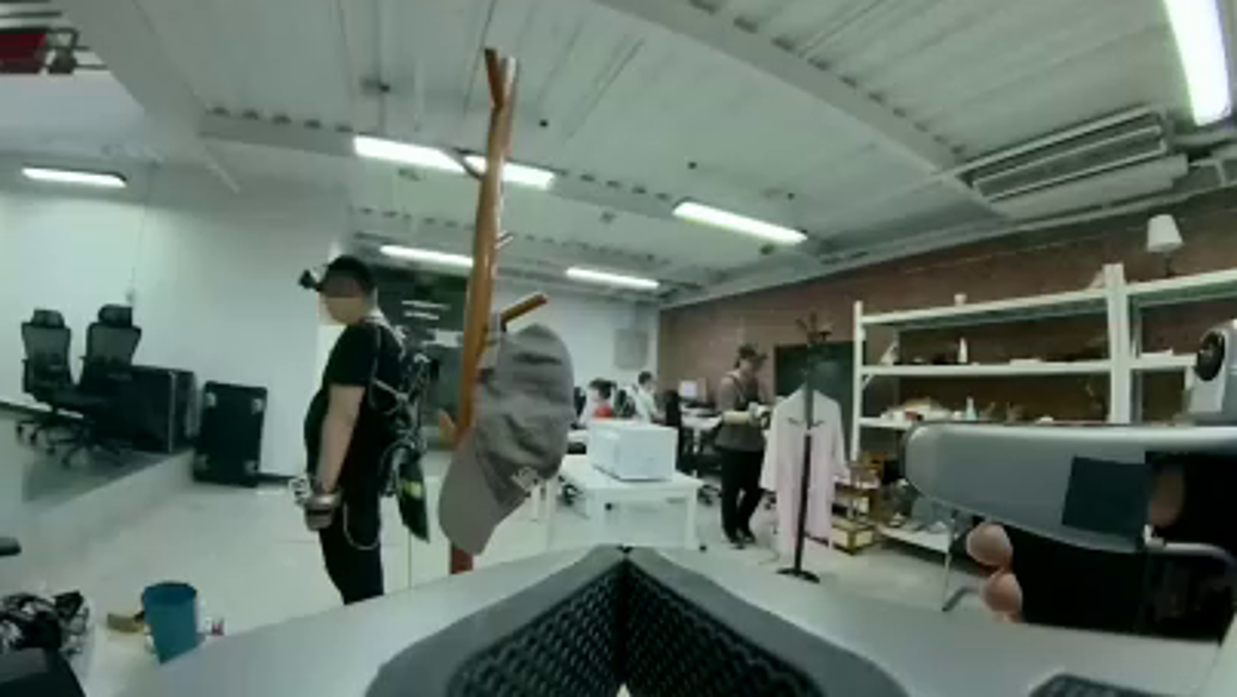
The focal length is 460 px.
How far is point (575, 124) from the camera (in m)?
2.892
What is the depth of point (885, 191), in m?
3.314
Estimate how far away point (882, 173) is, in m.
3.058
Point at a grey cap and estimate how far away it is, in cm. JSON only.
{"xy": [520, 440], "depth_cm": 50.7}
